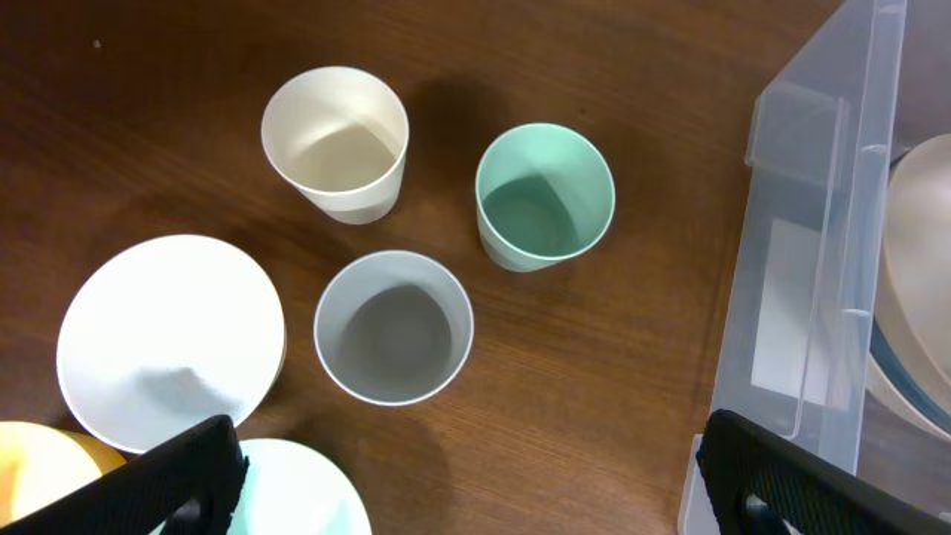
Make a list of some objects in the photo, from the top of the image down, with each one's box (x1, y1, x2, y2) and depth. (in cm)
- clear plastic bin: [679, 0, 951, 535]; 23.2 cm
- green cup: [476, 123, 615, 272]; 33.6 cm
- white plate: [56, 235, 285, 453]; 30.7 cm
- gray cup: [314, 251, 474, 406]; 32.0 cm
- yellow cup: [0, 422, 125, 528]; 27.5 cm
- white plate: [229, 438, 371, 535]; 29.5 cm

